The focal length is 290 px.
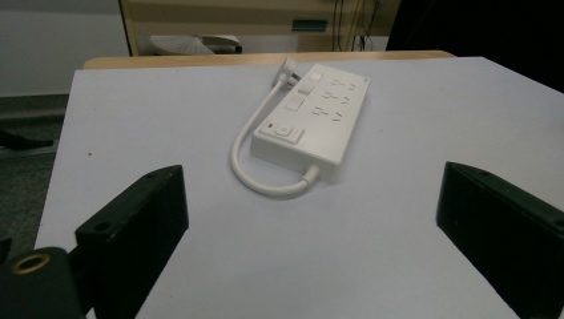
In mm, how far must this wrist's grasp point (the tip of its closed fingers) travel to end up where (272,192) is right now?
131

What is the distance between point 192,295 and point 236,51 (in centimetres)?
214.5

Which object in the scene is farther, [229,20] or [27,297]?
[229,20]

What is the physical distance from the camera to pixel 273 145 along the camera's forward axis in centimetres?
26.6

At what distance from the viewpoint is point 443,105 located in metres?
0.433

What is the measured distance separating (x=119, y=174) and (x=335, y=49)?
66.96 inches

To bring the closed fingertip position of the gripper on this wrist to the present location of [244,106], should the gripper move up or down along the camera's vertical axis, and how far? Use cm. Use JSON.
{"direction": "up", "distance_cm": 7.2}

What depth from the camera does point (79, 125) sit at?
0.924 feet

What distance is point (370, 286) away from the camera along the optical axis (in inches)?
7.63

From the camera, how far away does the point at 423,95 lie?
1.492 ft

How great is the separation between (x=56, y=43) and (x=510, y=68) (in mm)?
1777

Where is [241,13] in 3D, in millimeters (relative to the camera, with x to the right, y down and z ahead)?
(-200, -714, 1407)

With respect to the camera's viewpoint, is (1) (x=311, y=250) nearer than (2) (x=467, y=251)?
No

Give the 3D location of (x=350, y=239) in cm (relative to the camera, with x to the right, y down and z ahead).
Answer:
(5.2, 6.1, 22.1)

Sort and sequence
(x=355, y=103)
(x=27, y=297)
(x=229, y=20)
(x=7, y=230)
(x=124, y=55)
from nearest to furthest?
(x=27, y=297) → (x=355, y=103) → (x=7, y=230) → (x=124, y=55) → (x=229, y=20)

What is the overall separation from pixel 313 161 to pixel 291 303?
122 millimetres

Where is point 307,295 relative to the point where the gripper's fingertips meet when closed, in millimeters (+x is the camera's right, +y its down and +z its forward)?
(7, 79, 70)

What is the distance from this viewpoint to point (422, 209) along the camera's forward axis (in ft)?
0.842

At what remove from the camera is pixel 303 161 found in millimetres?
263

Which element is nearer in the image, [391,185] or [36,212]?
[391,185]

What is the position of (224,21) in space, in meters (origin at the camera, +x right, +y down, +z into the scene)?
(-0.284, -0.673, 1.403)

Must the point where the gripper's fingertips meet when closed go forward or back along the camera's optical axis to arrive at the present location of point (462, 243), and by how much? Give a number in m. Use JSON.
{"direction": "back", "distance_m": 0.026}

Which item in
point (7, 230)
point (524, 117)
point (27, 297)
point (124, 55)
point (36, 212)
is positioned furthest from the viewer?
point (124, 55)

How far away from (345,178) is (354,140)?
71 millimetres

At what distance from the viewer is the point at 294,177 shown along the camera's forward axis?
26.7 centimetres

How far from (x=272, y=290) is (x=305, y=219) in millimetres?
64

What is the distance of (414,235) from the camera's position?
0.232 meters
